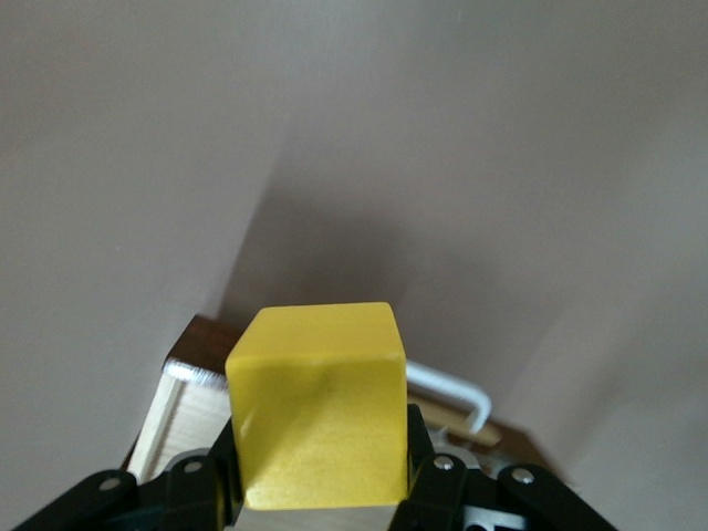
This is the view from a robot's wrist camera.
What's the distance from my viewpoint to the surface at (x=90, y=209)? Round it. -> 0.41 metres
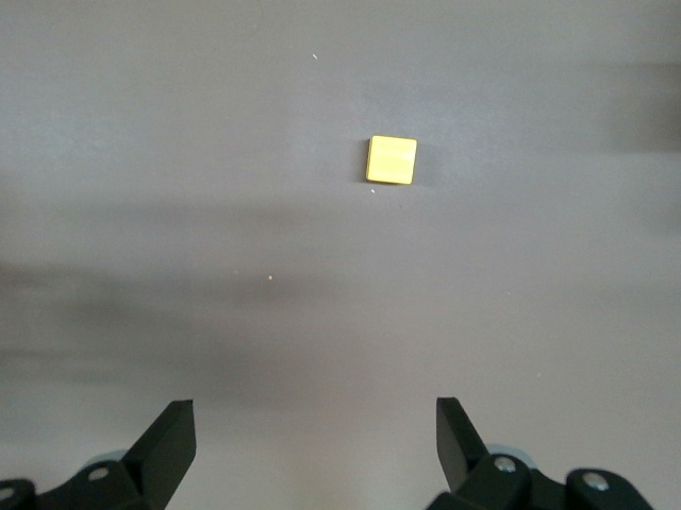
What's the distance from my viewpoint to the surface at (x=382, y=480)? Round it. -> 0.60 metres
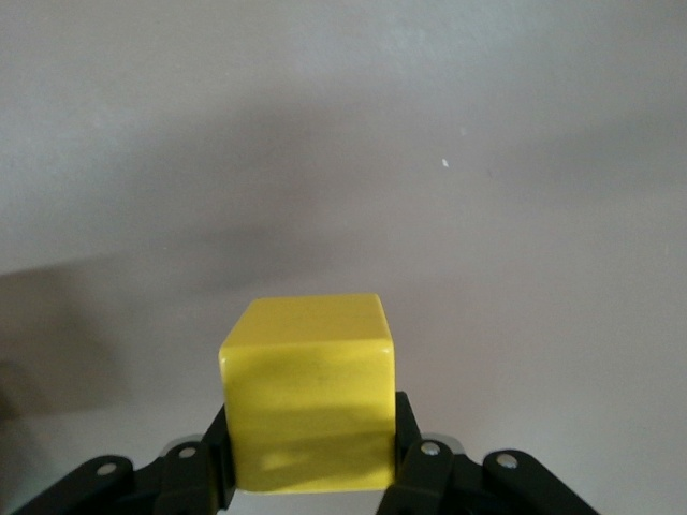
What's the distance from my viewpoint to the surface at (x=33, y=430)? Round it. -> 0.48 metres
